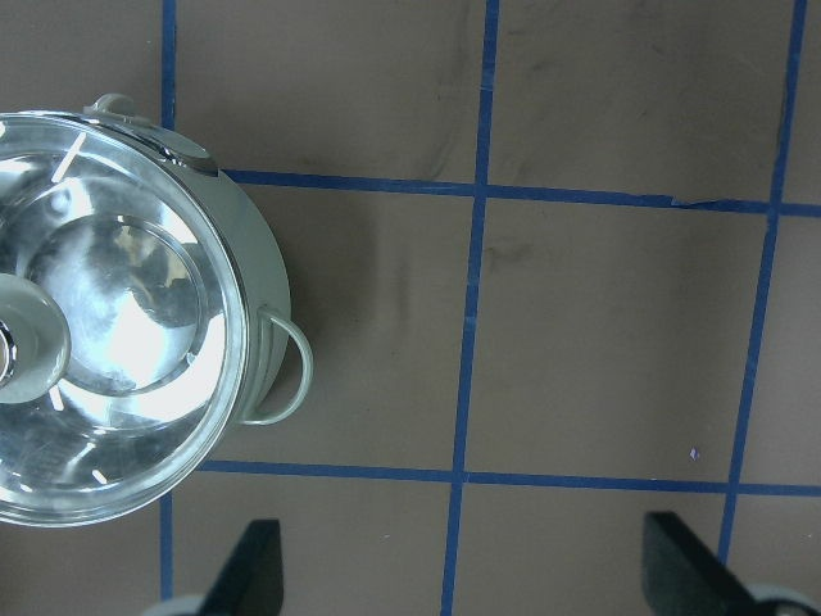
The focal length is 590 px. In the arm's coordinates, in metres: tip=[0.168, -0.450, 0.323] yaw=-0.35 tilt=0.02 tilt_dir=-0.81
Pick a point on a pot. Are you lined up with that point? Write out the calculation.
Pot: at (146, 327)
Spot straight below the gripper: (424, 340)
Offset right in the picture ≈ -0.196 m
Offset up in the picture ≈ 0.021 m
Picture right, in the arm's axes = (cos(yaw), sin(yaw)) = (cos(-0.35), sin(-0.35)) = (0.939, -0.343)
Picture up, in the arm's axes = (-sin(yaw), cos(yaw)) = (0.343, 0.939)
Move = offset right · picture right + offset up · picture up = -0.196 · (0.939, -0.343) + 0.021 · (0.343, 0.939) = (-0.177, 0.087) m
Target = tip + move = (0.168, -0.450) + (-0.177, 0.087) = (-0.009, -0.363) m
Distance to move = √((-0.177)² + 0.087²) = 0.197 m
Lined up (within 0.02 m)? 0.197 ≥ 0.02, so no
